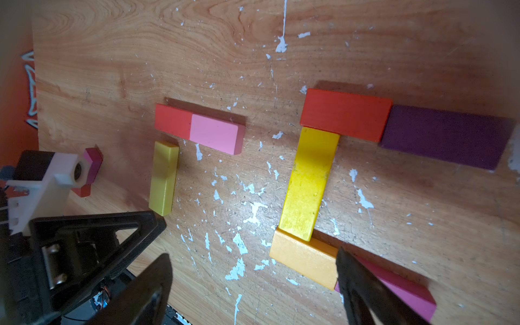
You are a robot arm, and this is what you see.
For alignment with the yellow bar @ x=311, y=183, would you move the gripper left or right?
Right
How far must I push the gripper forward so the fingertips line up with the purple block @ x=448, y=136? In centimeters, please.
Approx. 4.7 centimeters
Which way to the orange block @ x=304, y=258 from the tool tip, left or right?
Right
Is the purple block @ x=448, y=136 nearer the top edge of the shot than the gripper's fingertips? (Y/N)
Y
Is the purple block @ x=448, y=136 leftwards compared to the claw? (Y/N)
N
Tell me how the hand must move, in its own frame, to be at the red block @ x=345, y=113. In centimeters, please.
Right: 6.8 centimeters / up: 5.5 centimeters / forward: 7.5 centimeters
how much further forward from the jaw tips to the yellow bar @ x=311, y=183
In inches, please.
Approx. 2.6 inches
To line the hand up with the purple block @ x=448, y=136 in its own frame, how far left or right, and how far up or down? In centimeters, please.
Right: 12.1 centimeters / up: 4.8 centimeters
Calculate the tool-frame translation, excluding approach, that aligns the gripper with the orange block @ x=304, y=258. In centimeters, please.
Right: 4.3 centimeters / down: 5.9 centimeters
